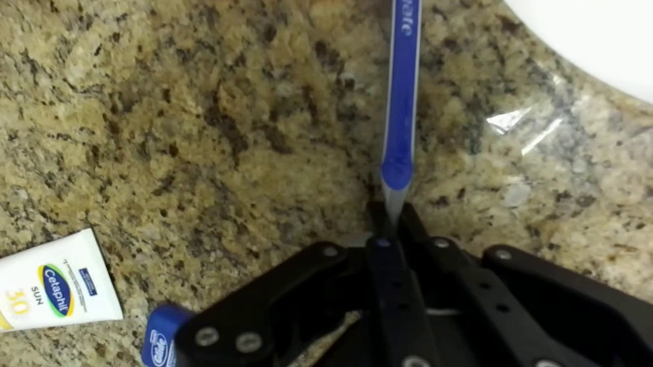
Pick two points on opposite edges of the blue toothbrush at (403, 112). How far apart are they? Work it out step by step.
Physical span: about 1.1 cm
Opposite edges: (386, 112), (414, 113)
Span in pixels = sqrt((414 - 386)^2 + (113 - 112)^2) = 28 px
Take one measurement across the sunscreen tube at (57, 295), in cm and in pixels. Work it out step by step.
Physical span: about 5.5 cm
Opposite edges: (52, 241), (61, 325)
Span in pixels = sqrt((61 - 52)^2 + (325 - 241)^2) = 84 px
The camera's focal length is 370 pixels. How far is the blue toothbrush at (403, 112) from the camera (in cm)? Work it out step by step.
Distance from the camera = focal length * physical span / span in pixels = 370 * 1.1 / 28 = 14.5 cm
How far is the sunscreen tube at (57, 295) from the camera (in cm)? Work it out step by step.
Distance from the camera = focal length * physical span / span in pixels = 370 * 5.5 / 84 = 24.2 cm
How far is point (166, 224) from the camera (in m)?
0.212
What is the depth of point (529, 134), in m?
0.152
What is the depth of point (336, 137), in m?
0.173
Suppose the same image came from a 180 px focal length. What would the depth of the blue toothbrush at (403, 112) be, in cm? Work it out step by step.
Distance from the camera = focal length * physical span / span in pixels = 180 * 1.1 / 28 = 7.1 cm
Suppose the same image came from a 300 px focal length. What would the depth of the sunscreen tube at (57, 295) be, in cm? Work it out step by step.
Distance from the camera = focal length * physical span / span in pixels = 300 * 5.5 / 84 = 19.6 cm
